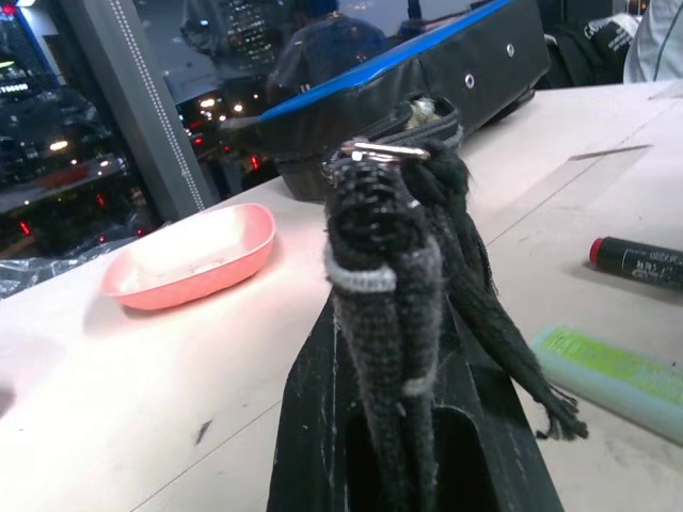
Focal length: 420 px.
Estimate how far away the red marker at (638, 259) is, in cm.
22.1
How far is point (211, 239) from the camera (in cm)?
41.6
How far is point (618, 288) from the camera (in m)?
0.224
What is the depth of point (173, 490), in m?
0.178
